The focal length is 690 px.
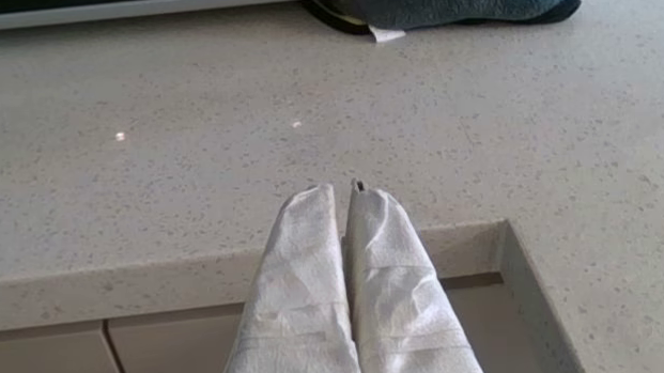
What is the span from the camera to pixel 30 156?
1.350 ft

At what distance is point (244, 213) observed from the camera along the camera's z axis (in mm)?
367

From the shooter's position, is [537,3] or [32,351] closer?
[32,351]

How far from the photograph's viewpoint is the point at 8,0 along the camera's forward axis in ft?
1.550

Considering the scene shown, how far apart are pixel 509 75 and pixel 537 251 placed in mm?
157

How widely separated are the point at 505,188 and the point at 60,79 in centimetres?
30.9

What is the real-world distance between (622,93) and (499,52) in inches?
3.28

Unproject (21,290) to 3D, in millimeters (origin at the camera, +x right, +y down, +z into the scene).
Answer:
(-159, 53, 336)

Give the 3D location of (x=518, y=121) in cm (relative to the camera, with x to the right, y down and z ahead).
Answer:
(10.9, -3.8, 42.2)

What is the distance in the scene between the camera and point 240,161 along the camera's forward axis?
0.400m

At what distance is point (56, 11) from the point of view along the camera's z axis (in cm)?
48.0

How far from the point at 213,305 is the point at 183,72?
0.620 feet

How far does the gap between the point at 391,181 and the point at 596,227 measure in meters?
0.106

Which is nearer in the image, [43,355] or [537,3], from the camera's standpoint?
[43,355]

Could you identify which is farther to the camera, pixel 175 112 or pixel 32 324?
pixel 175 112

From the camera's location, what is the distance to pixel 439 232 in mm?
358

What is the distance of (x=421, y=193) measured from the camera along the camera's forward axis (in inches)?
14.80

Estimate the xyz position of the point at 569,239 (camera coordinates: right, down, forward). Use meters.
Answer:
(0.116, 0.027, 0.347)

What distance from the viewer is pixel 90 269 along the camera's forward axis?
1.110 ft

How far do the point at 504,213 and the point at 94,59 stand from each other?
0.310 m

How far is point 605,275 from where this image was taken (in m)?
0.329
